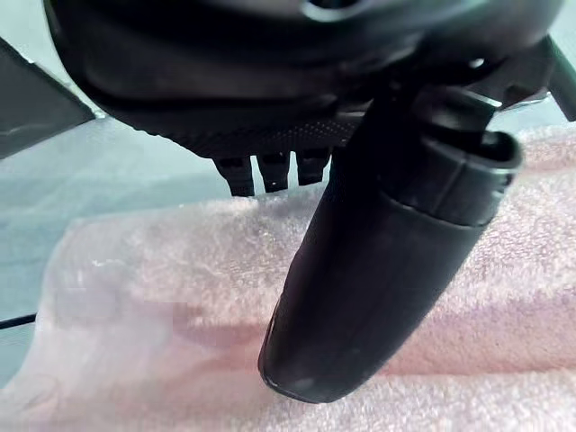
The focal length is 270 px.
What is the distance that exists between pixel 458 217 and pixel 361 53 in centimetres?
3.7

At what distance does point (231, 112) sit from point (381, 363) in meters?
0.076

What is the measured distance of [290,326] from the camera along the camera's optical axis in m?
0.073

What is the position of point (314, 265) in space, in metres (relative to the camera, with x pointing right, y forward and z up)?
(0.003, 0.063, -0.009)

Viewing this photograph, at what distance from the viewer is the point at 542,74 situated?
0.054 m

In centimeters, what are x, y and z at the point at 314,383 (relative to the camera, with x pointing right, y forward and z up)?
(0.4, 8.0, -4.6)

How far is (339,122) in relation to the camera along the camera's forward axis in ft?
0.222

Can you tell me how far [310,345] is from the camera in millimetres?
71

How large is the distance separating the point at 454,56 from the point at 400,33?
11 mm

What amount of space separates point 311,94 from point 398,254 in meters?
0.038

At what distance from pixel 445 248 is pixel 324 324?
3.2 cm

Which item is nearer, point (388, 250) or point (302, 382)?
point (388, 250)

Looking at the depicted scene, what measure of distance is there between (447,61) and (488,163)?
21mm

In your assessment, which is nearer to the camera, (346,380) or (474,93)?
(474,93)

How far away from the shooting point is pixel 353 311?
0.061 meters

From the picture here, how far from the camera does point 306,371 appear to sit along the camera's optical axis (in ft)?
0.254

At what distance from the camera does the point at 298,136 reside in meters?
0.075

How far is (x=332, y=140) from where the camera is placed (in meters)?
0.075

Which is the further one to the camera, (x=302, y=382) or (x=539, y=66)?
(x=302, y=382)

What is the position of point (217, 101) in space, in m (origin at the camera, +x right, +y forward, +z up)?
(-0.018, 0.058, 0.027)

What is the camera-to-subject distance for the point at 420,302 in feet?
0.202
